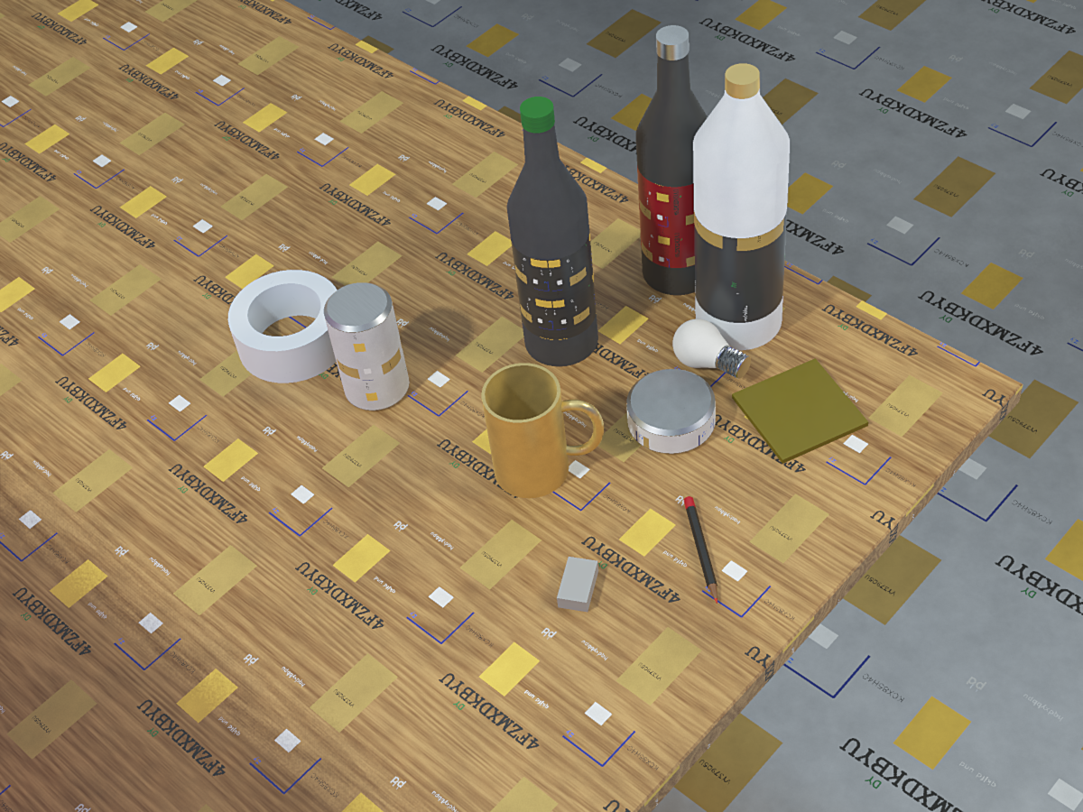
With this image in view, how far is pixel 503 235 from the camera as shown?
1.745 m

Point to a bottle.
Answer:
(669, 170)

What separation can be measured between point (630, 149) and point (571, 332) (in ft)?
4.467

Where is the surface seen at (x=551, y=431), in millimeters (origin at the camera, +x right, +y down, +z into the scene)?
(9, 23, 1448)

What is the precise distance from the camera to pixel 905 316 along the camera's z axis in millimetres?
2552

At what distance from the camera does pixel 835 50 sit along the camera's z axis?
3.011 meters

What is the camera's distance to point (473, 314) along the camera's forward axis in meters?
1.670

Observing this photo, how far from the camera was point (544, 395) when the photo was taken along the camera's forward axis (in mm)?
1489

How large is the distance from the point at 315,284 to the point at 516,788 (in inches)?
23.49

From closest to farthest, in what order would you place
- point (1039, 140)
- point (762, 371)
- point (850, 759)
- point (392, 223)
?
point (762, 371)
point (392, 223)
point (850, 759)
point (1039, 140)

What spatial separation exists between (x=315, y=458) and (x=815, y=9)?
190.4 centimetres

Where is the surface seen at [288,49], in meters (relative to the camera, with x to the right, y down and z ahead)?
(-0.318, -0.449, 2.001)

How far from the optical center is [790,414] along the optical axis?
60.53 inches

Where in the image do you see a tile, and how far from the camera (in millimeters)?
(800,410), 1539 millimeters

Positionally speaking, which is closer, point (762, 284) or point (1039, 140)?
point (762, 284)

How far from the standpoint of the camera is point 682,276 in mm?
1642

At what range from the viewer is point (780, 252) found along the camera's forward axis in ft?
5.017

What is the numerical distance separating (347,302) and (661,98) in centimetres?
35.6

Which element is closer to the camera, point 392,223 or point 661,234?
point 661,234
